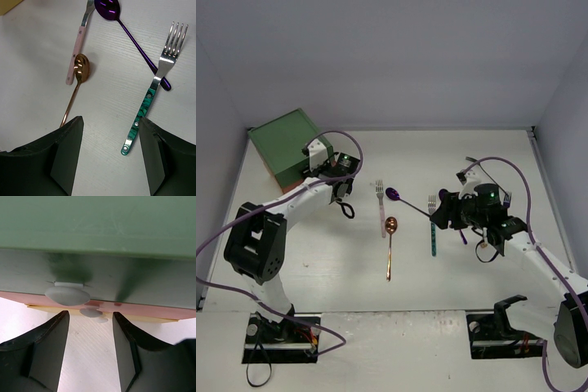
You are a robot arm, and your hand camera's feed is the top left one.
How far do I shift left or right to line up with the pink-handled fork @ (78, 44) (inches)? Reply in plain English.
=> Taken left-right from the claw, the pink-handled fork @ (78, 44) is located 2.5 in left.
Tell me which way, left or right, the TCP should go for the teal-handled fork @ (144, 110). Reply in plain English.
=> In the photo, the teal-handled fork @ (144, 110) is found to the right of the gripper.
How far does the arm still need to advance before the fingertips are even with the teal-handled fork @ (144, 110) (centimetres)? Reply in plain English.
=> Along where the gripper points, the separation between its tips and the teal-handled fork @ (144, 110) is 6.3 cm.
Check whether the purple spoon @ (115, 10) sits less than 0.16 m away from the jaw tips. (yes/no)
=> no
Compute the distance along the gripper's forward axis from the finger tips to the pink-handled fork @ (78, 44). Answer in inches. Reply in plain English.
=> Projected onto the approach axis, the distance from the fingertips to the pink-handled fork @ (78, 44) comes to 7.7 in.
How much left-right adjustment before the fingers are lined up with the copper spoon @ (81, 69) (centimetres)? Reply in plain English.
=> Compared with the fingertips, the copper spoon @ (81, 69) sits off to the side by 5.2 cm left.
